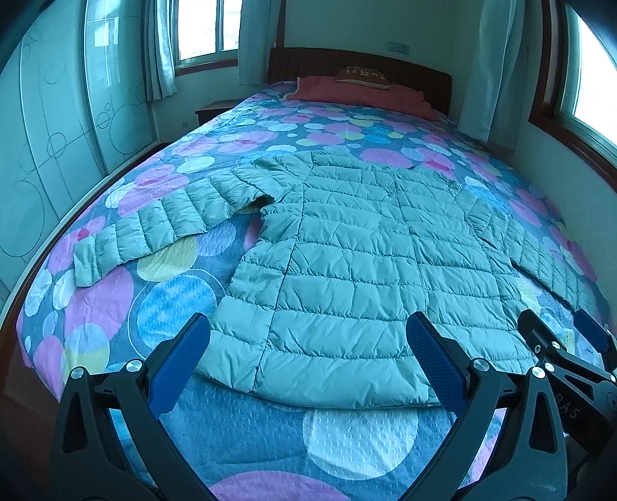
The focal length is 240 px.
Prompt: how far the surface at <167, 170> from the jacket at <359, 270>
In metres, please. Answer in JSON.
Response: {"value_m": 0.543}

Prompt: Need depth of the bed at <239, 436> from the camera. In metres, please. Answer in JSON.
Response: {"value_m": 0.164}

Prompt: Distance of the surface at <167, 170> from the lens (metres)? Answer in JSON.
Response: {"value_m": 0.524}

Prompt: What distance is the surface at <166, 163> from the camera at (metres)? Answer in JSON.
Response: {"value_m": 0.561}

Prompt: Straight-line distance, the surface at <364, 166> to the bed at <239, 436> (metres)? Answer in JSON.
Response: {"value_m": 0.545}

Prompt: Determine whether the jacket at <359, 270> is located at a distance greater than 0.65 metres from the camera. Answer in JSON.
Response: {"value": false}

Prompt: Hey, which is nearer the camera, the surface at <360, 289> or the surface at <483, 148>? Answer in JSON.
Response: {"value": "surface at <360, 289>"}

